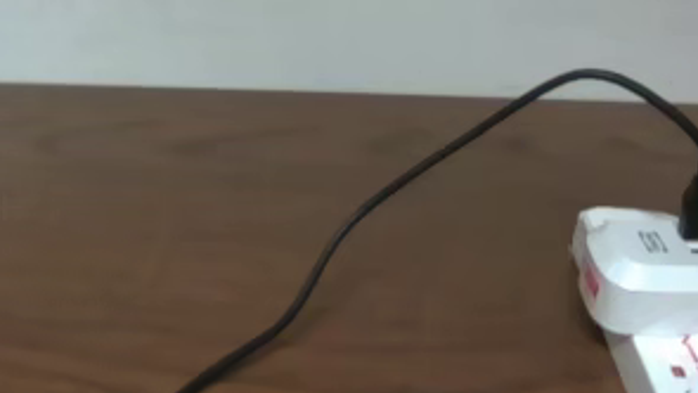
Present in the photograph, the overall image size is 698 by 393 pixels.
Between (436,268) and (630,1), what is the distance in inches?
11.51

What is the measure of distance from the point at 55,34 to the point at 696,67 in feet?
1.653

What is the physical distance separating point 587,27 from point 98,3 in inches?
14.88

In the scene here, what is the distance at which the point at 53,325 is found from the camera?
37.0 centimetres

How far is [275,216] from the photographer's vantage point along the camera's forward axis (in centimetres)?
46.0

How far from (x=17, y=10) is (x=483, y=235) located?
41.1 cm

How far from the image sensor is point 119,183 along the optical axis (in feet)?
1.614

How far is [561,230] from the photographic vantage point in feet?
1.483

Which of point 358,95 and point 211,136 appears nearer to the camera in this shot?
point 211,136

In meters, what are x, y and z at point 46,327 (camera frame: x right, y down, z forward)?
(-0.150, 0.065, 0.368)

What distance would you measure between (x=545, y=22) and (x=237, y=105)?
24.2 centimetres

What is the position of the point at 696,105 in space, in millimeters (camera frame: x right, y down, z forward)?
(265, -70, 610)

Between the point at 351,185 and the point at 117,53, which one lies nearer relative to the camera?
the point at 351,185

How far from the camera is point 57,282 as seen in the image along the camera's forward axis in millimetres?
401

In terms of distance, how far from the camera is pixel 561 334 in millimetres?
374

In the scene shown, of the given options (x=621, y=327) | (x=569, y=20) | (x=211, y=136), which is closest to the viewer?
(x=621, y=327)

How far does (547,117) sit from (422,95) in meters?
0.099

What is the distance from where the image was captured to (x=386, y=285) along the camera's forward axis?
1.327 ft

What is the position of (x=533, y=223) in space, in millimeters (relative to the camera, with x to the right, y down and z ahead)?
(106, 16, 457)

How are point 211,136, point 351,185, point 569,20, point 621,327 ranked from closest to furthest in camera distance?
point 621,327
point 351,185
point 211,136
point 569,20

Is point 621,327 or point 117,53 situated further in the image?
point 117,53

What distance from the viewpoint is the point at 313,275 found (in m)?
0.379

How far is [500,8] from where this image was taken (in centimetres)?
58.6
